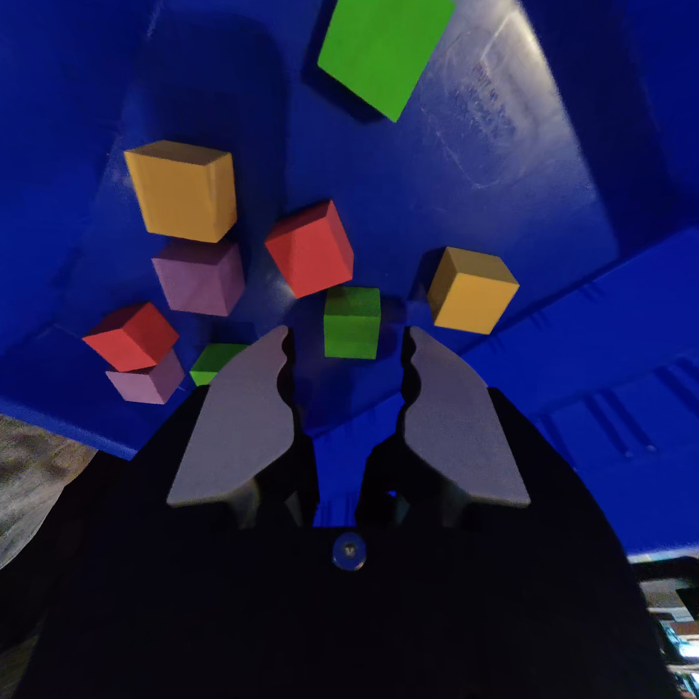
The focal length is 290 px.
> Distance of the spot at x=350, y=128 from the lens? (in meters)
About 0.105m.
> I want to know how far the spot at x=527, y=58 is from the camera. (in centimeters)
About 9.1cm.
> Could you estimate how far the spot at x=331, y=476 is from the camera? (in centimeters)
About 20.5cm.
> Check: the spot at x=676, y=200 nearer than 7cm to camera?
No.
